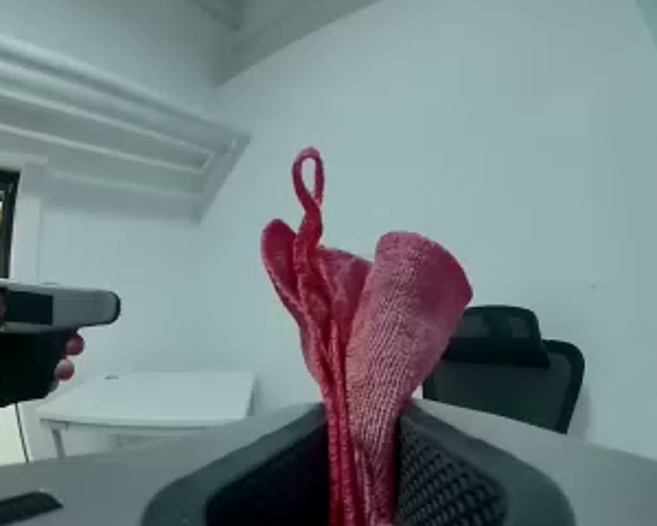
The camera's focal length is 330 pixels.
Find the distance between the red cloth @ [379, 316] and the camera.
0.10 m.
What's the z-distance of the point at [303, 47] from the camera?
1.61 m.
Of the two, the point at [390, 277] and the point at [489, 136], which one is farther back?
The point at [489, 136].
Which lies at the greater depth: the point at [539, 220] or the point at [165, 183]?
The point at [165, 183].
